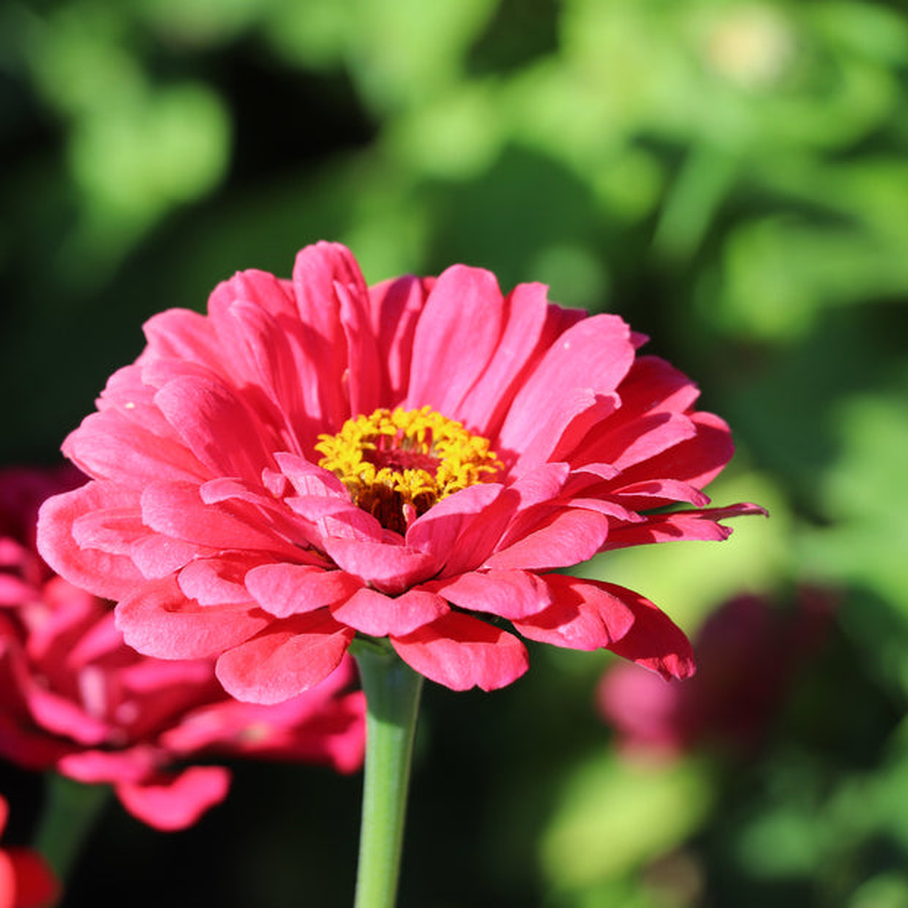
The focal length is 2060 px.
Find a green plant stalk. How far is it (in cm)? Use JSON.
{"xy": [68, 820], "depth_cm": 27.1}
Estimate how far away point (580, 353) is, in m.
0.25
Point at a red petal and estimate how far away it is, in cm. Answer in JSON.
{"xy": [183, 623], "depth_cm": 22.0}
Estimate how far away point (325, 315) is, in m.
0.26
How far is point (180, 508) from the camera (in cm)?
22.2
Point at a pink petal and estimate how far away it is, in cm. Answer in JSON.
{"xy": [325, 325], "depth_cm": 25.8}
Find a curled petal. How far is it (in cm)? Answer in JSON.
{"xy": [680, 526], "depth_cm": 23.1}
